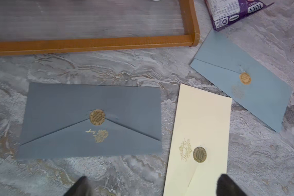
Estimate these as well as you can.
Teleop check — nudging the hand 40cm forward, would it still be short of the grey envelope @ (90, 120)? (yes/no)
no
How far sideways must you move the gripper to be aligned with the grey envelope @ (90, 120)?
Approximately 10.5cm to the left.
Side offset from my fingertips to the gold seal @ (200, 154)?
8.2cm to the right or so.
